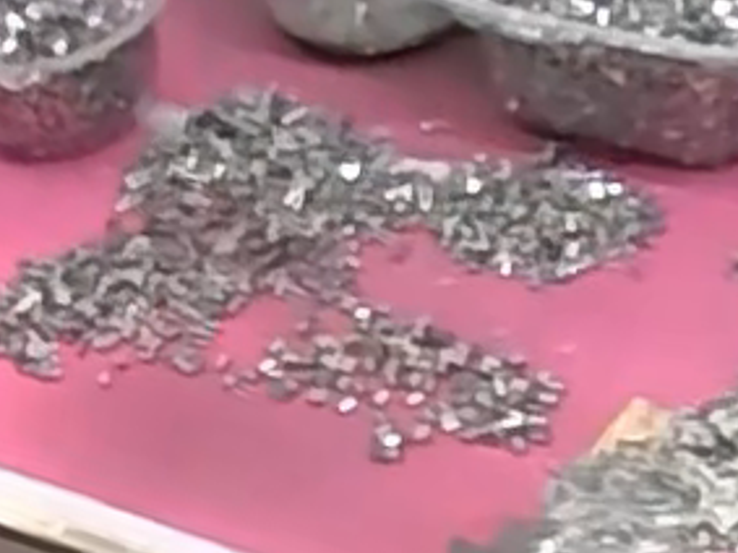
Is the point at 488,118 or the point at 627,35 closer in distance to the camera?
the point at 627,35

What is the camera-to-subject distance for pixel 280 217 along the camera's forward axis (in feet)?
2.221

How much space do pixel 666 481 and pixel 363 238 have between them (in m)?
0.178

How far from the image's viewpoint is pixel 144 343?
2.062 feet

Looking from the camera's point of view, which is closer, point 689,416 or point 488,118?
point 689,416

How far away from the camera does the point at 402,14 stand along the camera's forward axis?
2.524 ft

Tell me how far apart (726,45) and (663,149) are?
0.068m

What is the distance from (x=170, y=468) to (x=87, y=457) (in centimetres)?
3.2

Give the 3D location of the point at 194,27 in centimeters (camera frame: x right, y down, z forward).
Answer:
(-8.7, -12.4, 82.6)

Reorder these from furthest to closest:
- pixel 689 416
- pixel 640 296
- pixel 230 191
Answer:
1. pixel 230 191
2. pixel 640 296
3. pixel 689 416

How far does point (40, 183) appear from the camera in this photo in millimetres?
708

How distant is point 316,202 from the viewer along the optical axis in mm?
681

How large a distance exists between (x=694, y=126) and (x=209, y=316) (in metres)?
0.209

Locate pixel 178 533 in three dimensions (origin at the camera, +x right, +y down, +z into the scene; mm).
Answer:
(-65, 88, 555)

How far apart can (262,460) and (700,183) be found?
21.7cm

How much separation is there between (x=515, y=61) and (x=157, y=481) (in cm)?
23.1

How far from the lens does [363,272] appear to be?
0.646 m

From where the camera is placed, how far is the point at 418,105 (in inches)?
28.53

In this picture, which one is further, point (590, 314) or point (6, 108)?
point (6, 108)

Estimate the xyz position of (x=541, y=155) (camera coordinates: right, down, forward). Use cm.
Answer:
(7.2, -5.1, 68.0)

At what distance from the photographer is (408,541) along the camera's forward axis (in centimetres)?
54.3

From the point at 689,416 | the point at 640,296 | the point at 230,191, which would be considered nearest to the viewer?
the point at 689,416

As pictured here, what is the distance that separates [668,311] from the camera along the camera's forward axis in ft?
1.997
